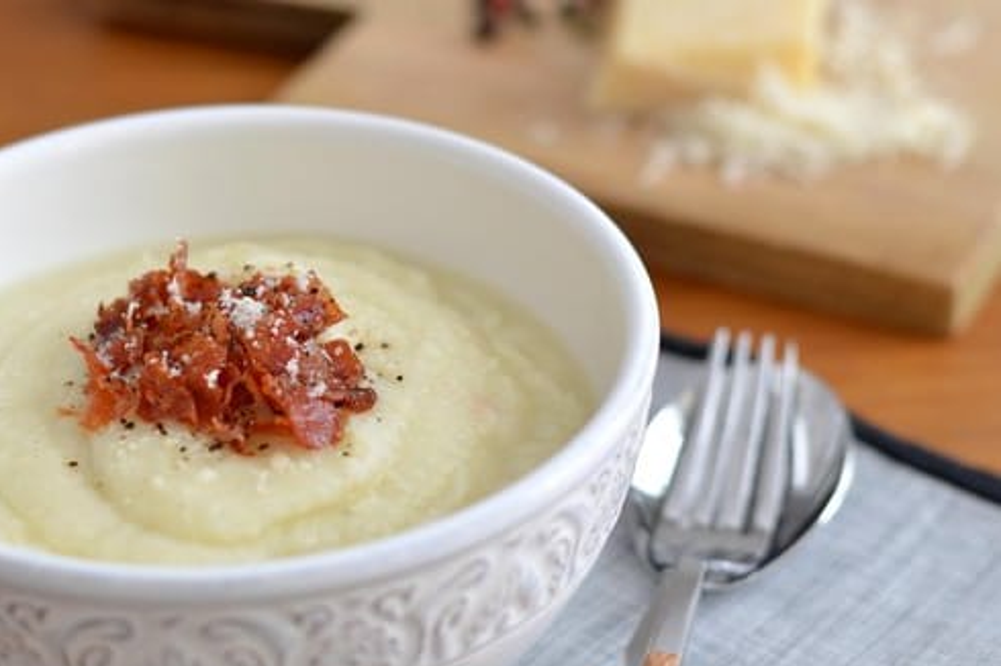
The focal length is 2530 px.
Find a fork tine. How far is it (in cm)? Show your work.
Location: (728, 434)
Opposite edges: (707, 526), (748, 331)
Apparent span = sqrt((748 - 707)^2 + (526 - 331)^2) = 199 px
True span: about 3.7 cm
Depth = focal length * true span / apparent span = 2530 * 3.7 / 199 = 47.0 cm
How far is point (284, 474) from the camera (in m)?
0.395
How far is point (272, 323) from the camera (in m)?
0.414
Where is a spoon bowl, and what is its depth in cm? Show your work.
Location: (803, 487)
Opposite edges: (628, 499), (850, 450)
Apparent span = sqrt((850 - 628)^2 + (499 - 450)^2) = 227 px
True span: about 4.3 cm
Depth = focal length * true span / apparent span = 2530 * 4.3 / 227 = 47.9 cm
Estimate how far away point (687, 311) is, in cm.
56.6
